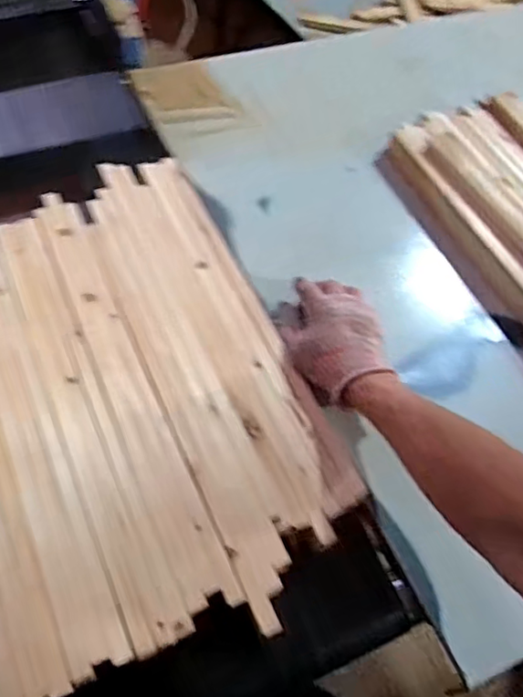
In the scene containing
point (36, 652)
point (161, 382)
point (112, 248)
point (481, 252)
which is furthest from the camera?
point (481, 252)

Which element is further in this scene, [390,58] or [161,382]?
[390,58]

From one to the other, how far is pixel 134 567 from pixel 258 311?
11.98 inches

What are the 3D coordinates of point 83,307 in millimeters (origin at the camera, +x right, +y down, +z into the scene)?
(-203, -47, 640)

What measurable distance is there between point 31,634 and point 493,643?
41.0 cm

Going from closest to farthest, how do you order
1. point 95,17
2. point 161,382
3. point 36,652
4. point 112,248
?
point 36,652
point 161,382
point 112,248
point 95,17

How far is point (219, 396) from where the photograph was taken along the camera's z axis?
2.007ft

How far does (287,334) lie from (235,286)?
0.279ft

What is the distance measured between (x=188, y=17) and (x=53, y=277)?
661 mm

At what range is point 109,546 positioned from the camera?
52.2 centimetres

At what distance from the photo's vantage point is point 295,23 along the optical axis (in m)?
1.50

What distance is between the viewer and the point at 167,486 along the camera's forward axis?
1.826 ft

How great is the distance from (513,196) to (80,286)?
22.50 inches

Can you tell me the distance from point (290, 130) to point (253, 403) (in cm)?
44.0

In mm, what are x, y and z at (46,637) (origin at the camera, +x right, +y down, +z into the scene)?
(-180, 237, 480)

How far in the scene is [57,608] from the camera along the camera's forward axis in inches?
19.33

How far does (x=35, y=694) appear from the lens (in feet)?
1.51

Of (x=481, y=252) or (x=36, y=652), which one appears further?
(x=481, y=252)

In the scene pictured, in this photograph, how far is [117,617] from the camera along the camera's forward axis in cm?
49.5

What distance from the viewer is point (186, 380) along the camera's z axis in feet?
2.02

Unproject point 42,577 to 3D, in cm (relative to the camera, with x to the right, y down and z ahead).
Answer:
(-19.1, 19.6, 49.9)

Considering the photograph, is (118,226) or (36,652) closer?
(36,652)

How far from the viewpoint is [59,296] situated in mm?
643
